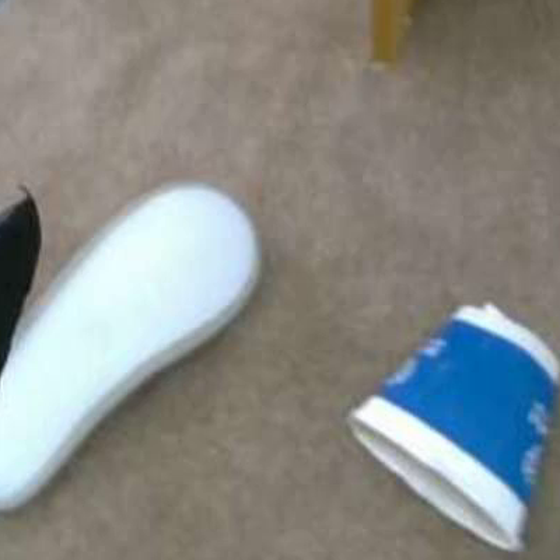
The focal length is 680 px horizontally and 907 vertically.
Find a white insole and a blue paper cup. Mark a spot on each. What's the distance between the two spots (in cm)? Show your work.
White insole: pixel (165, 273), depth ≈ 51.1 cm
Blue paper cup: pixel (459, 420), depth ≈ 41.8 cm
Difference in the image plane ≈ 20.6 cm
Depth difference = 51.1 - 41.8 = 9.3 cm
Total distance = sqrt(difference in the image plane^2 + depth difference^2) = sqrt(20.6^2 + 9.3^2) = 22.6 cm
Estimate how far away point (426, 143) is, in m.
0.62
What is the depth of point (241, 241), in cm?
54.4
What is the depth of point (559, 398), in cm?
44.4
